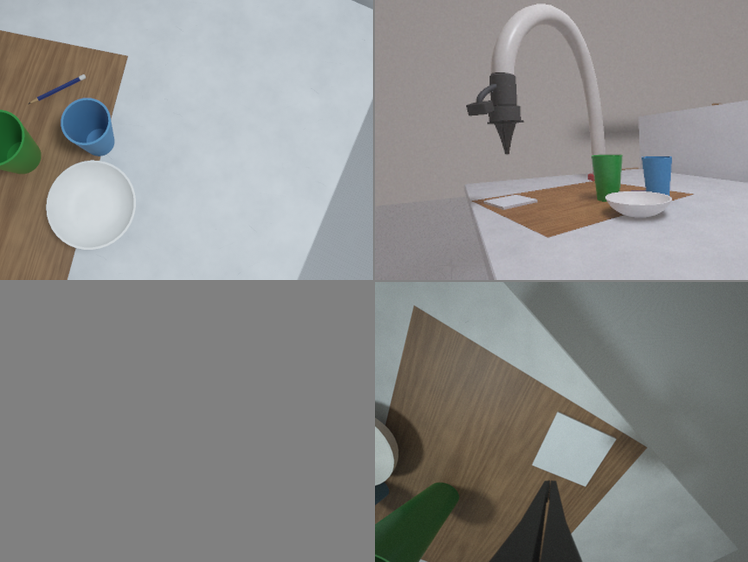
the cup at x=414, y=524 distance from fingertips: 0.217 m
